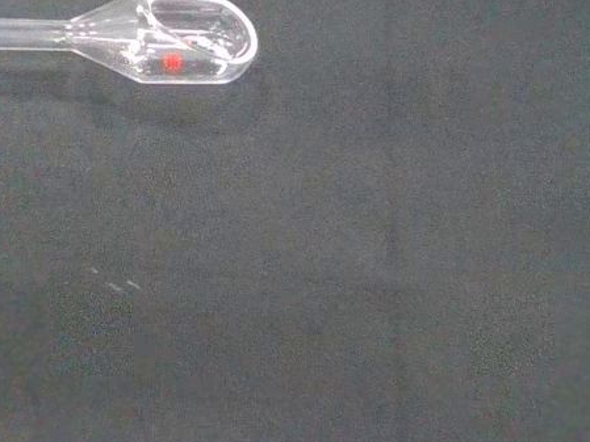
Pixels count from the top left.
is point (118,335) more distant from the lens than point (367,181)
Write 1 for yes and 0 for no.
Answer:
0
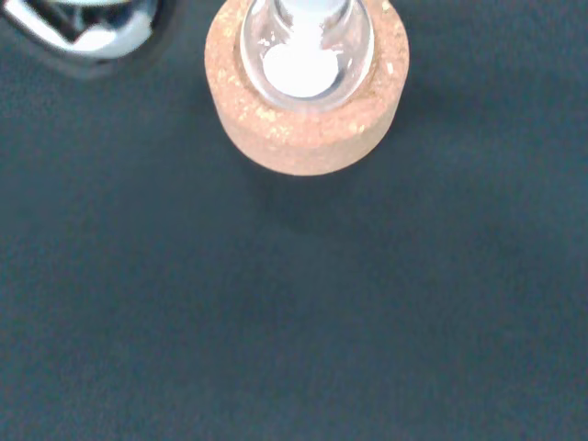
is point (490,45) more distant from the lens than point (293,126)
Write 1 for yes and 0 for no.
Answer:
1
